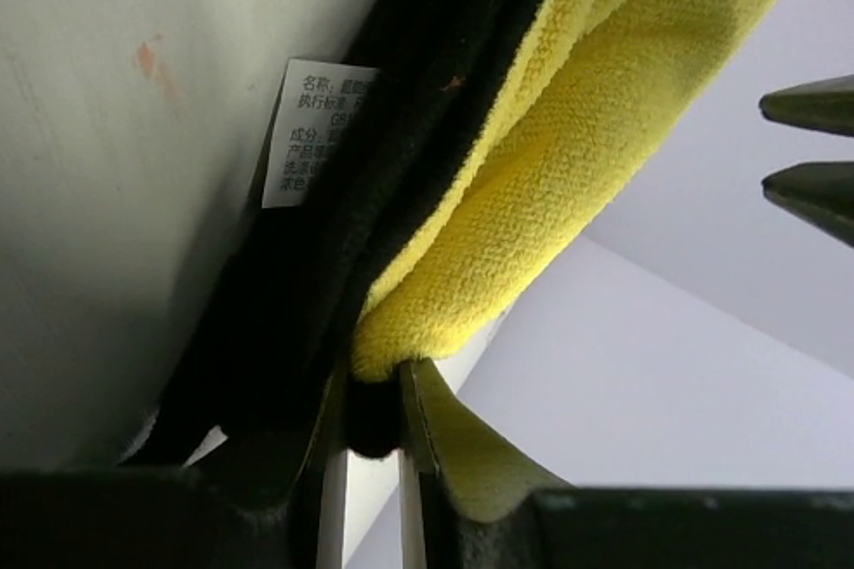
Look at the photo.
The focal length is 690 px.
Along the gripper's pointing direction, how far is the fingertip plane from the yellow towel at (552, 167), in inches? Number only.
0.6
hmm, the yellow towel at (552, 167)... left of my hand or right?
right
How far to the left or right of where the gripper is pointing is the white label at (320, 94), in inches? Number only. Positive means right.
-0.2
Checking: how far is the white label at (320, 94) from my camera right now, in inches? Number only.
3.6
